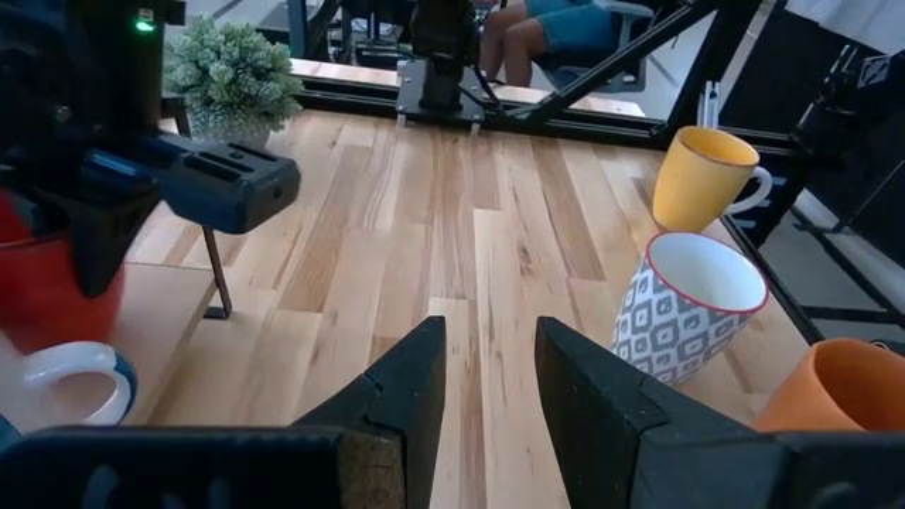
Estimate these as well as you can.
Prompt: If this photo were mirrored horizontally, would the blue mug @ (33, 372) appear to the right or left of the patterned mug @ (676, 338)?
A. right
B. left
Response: A

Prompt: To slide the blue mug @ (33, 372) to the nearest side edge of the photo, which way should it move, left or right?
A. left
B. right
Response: A

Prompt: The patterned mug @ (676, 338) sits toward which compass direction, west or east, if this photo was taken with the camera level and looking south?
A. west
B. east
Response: A

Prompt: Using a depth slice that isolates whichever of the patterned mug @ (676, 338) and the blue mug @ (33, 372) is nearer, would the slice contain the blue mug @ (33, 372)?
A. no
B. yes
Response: B

